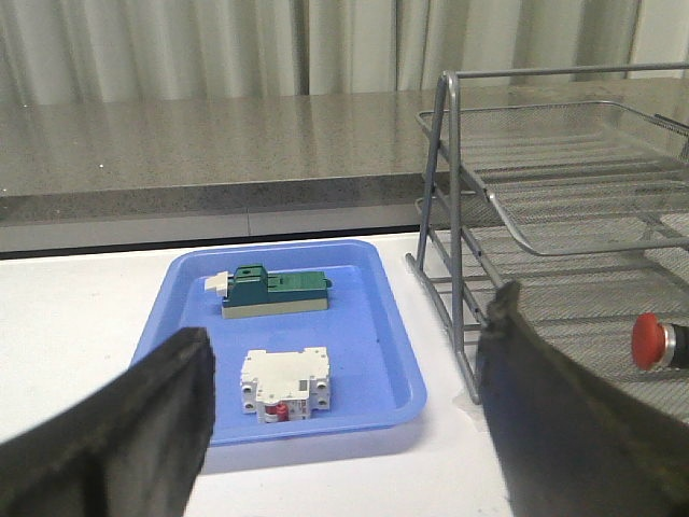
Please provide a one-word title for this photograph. Tabletop
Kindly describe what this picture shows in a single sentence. Two blurred dark gripper fingers frame a blue tray holding a green block and a white block on a white surface, beside a grey wire rack containing a red object.
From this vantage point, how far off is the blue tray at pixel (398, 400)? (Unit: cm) 46.7 centimeters
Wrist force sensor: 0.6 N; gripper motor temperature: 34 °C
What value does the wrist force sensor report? 0.6 N
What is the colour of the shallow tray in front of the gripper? Blue
